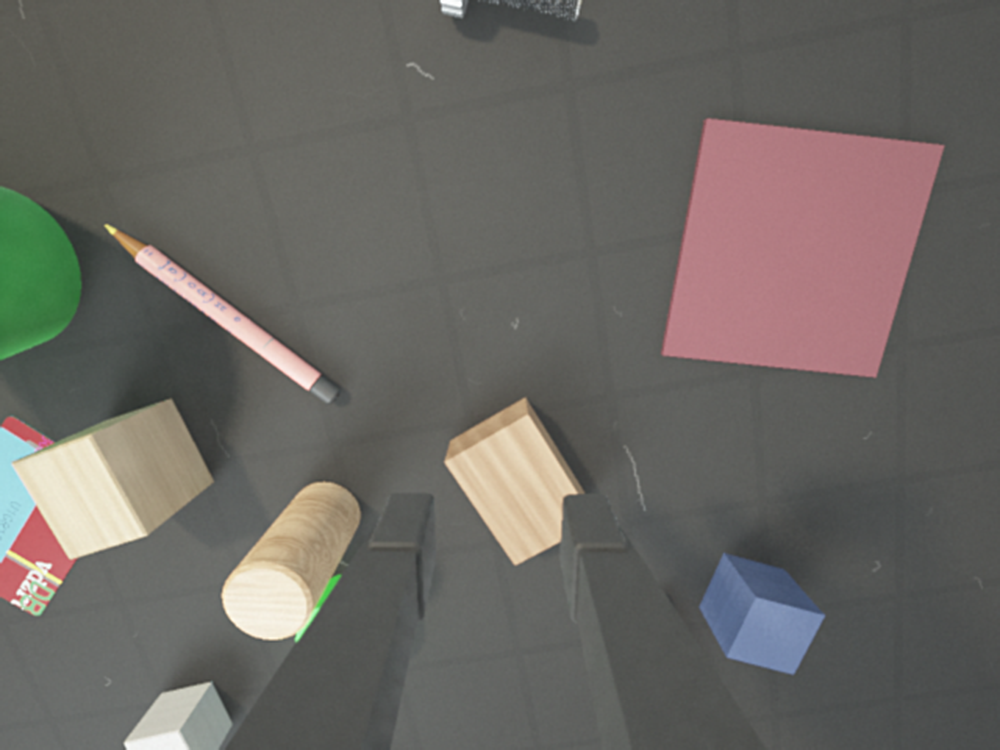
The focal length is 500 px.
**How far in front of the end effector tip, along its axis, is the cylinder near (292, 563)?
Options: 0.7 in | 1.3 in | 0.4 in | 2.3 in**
2.3 in

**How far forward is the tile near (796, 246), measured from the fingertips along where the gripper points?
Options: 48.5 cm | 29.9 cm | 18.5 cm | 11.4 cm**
11.4 cm

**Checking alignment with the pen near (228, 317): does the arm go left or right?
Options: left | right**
left

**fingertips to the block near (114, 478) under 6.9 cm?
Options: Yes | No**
No

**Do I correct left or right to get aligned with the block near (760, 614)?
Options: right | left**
right

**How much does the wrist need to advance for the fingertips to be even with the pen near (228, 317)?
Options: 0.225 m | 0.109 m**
0.109 m

